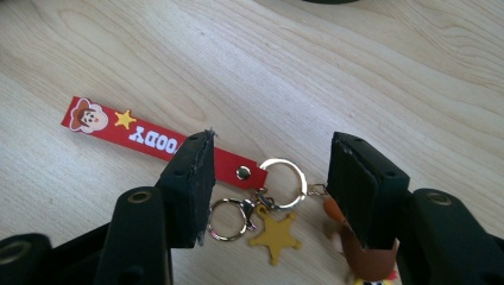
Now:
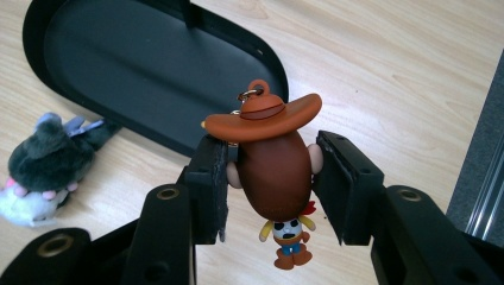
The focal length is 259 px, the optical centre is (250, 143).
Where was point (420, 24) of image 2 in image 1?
out of view
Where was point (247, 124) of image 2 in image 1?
moved
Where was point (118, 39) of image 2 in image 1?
out of view
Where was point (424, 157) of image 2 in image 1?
out of view
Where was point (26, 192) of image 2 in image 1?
out of view
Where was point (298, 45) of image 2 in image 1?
out of view
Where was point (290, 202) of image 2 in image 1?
moved
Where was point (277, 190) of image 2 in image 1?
moved
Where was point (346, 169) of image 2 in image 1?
on the gripper
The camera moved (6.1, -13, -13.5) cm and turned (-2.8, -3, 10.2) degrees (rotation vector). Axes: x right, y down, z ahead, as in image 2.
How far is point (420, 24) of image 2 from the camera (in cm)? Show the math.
Match in image 1: out of view, so can't triangulate
Estimated depth: about 32.7 cm
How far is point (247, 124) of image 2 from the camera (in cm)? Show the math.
Match in image 1: it moved, so can't triangulate
Estimated depth: about 8.8 cm
